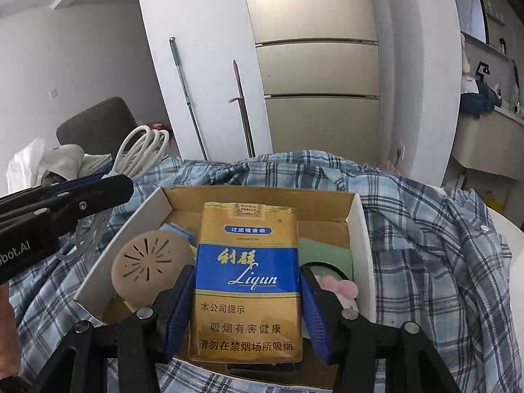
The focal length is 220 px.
Input: Would you mind estimating how wide the soft cigarette pack is?
(A) 0.051 m
(B) 0.028 m
(C) 0.016 m
Output: (A)
Input: How far into the scene is the soft cigarette pack, counting from the camera?
(A) 0.053 m
(B) 0.027 m
(C) 0.014 m
(D) 0.105 m
Output: (D)
